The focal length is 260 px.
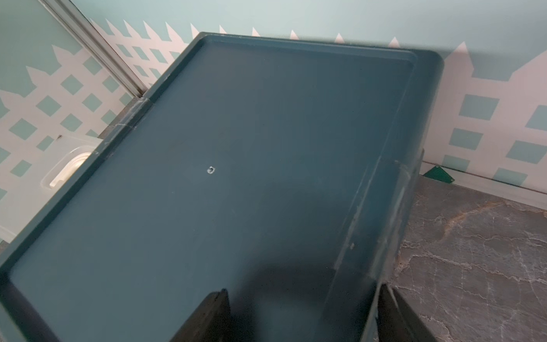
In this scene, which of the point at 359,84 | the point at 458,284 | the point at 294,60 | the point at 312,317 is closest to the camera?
the point at 312,317

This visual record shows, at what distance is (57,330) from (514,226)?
1.265ft

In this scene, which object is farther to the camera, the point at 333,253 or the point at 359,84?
the point at 359,84

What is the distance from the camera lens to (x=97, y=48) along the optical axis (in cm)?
59.9

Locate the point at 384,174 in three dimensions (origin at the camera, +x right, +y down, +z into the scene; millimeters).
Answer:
(48, 1, 108)

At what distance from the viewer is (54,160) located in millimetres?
373

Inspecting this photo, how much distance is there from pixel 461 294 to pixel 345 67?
0.253 meters

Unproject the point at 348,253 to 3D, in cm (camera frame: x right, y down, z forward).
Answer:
(2.9, 2.9, 9.7)

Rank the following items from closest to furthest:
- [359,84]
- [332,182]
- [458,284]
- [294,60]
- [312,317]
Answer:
[312,317] < [332,182] < [359,84] < [294,60] < [458,284]

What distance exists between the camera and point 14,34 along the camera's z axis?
517 millimetres

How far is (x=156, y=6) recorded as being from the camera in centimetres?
42.1

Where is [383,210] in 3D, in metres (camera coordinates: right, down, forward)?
(0.045, 0.015, 0.101)

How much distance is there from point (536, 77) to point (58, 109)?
0.793 metres

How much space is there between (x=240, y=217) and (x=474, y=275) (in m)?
0.274

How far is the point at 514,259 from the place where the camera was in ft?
0.817

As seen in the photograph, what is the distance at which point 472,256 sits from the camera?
0.868 feet

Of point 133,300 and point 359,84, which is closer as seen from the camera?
point 133,300

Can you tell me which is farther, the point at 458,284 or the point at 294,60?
the point at 458,284

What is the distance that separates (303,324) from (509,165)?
0.340 m

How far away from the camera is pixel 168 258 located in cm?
12.7

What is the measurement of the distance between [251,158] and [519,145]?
1.009ft

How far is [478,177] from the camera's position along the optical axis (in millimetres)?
317

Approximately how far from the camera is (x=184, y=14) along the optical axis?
401 mm
